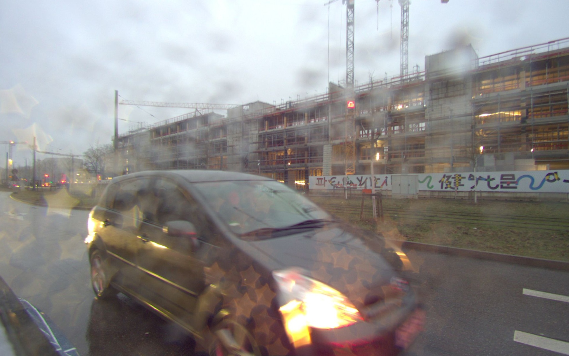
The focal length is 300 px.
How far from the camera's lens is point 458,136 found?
39.6m

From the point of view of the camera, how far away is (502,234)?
8613mm

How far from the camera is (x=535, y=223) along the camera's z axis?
35.6ft

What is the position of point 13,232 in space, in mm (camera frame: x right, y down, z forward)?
(-7906, 1589, 8781)

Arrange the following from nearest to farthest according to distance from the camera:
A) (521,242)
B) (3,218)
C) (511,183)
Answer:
(521,242) < (3,218) < (511,183)

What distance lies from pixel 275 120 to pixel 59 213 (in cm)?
5399

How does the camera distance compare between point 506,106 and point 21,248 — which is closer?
point 21,248

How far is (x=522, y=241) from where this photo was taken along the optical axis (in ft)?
22.0

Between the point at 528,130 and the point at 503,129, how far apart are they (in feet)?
11.1

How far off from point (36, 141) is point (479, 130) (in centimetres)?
7156

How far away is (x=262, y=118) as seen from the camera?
211 feet

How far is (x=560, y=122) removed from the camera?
32.4 metres

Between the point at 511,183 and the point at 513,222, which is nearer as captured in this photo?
the point at 513,222

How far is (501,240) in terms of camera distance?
6958 mm

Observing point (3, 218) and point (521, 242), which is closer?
point (521, 242)

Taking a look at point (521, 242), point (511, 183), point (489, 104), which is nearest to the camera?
point (521, 242)

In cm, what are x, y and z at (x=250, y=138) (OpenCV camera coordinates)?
(-679, -855, 6748)

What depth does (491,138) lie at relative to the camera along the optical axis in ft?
145

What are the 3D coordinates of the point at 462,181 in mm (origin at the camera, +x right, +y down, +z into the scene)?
(20306, 440, 32913)

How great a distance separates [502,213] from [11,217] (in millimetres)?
23265

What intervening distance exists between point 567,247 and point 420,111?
4074cm

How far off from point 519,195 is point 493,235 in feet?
91.2

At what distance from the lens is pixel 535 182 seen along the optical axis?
2821 centimetres
